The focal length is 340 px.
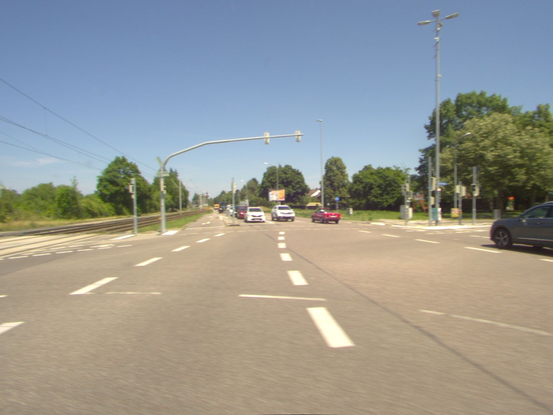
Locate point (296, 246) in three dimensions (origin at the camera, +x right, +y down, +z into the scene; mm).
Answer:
(755, 1400, 12498)

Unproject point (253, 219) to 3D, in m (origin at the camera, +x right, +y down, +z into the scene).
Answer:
(-2.13, 1.10, 31.70)

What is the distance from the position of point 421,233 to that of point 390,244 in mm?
6687

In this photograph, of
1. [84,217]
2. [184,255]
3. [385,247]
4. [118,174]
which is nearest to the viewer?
[184,255]

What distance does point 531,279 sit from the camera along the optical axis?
6.63 metres

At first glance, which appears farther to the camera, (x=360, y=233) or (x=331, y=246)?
(x=360, y=233)

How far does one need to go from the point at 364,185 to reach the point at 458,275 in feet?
232

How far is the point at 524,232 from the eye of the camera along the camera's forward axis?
10708 millimetres

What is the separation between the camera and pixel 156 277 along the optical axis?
7.51 meters

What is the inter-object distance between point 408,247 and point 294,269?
5.82 m

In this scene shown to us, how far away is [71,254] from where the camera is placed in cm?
1242

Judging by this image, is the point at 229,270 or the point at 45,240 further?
the point at 45,240

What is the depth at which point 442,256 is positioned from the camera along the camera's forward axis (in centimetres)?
994

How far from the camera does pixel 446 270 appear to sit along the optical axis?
764cm

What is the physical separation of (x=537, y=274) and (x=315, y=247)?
6.93m

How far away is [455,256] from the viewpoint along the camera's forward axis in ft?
32.2

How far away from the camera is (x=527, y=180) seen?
1377 inches

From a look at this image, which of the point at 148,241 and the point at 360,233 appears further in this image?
the point at 360,233

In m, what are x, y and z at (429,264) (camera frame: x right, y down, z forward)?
(3.94, 1.41, 8.46)

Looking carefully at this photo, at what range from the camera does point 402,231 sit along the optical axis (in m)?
19.7

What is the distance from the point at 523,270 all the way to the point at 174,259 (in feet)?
29.9

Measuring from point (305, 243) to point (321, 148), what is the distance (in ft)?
105

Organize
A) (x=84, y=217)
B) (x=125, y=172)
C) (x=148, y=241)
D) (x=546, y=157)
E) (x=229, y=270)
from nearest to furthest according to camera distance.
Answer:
(x=229, y=270)
(x=148, y=241)
(x=546, y=157)
(x=84, y=217)
(x=125, y=172)
